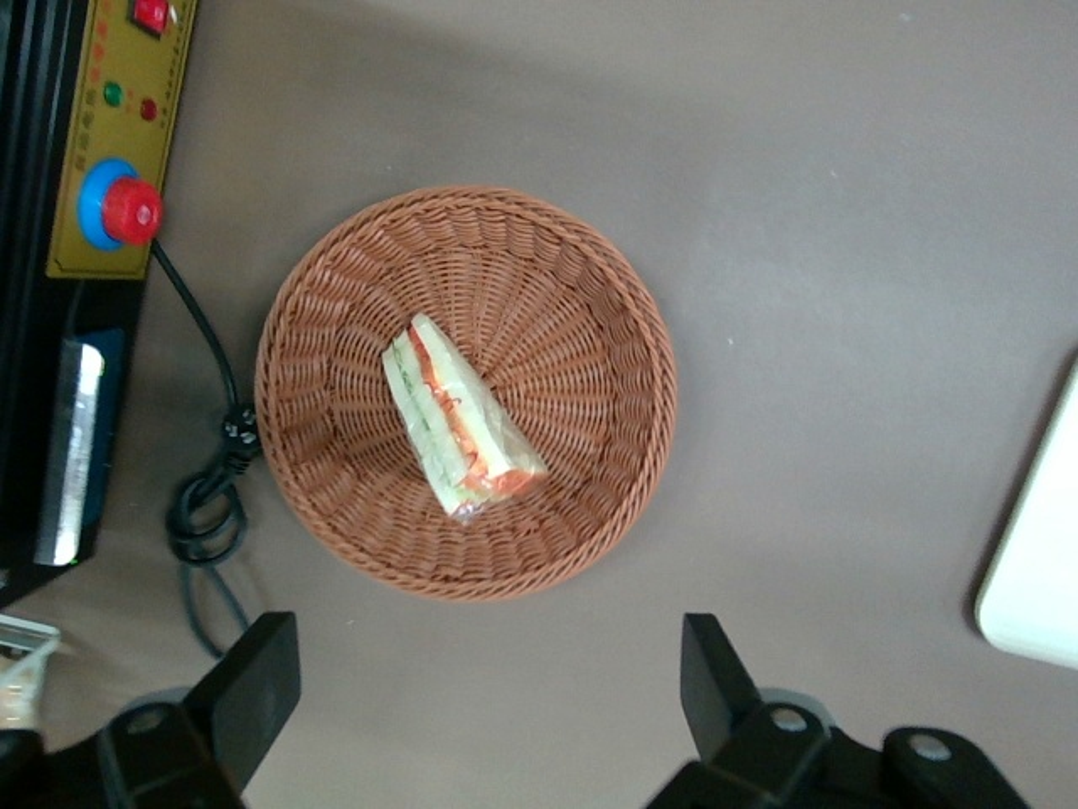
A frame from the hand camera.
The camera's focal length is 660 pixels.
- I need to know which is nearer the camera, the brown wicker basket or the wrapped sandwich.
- the wrapped sandwich
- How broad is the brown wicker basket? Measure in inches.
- 11.3 inches
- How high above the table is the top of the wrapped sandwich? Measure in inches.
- 5.0 inches
